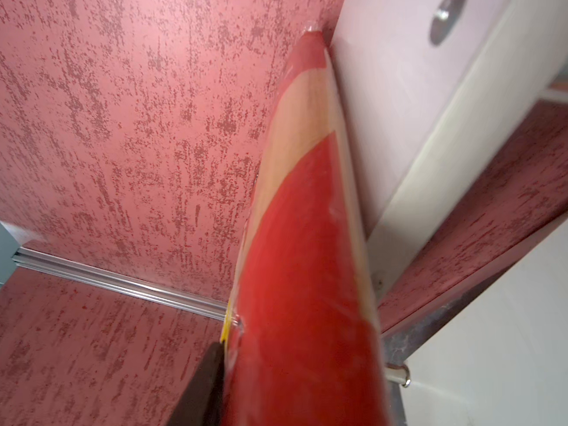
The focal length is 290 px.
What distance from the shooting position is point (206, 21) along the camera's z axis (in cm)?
26.7

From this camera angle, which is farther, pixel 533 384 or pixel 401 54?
pixel 533 384

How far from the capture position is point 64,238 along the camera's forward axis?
63.7 cm

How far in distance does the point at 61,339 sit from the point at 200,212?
0.495 meters

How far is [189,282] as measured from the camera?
2.384ft

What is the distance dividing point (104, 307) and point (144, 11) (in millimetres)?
692

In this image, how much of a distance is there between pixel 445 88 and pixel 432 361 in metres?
0.499

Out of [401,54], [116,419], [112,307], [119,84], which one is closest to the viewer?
[401,54]

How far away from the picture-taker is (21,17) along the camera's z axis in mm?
276

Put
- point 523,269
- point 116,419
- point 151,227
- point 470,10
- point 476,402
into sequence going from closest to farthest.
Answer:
point 470,10 → point 523,269 → point 476,402 → point 151,227 → point 116,419

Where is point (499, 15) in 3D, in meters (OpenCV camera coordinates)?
(0.038, -0.033, 0.053)

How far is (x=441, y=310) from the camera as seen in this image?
56.7 centimetres

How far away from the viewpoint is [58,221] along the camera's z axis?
58.1cm

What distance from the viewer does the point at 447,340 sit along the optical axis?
0.447 m

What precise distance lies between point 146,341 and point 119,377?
8.4 centimetres

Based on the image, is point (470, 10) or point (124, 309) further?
point (124, 309)

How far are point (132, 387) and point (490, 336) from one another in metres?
0.685

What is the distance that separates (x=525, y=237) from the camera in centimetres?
46.0

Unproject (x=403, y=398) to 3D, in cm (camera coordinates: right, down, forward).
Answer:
(18.9, 27.8, 51.4)

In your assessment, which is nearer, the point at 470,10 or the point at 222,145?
the point at 470,10

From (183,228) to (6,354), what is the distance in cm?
50.7

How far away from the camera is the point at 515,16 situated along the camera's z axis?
5.2 cm

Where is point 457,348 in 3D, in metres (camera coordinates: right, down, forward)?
(0.230, 0.168, 0.429)
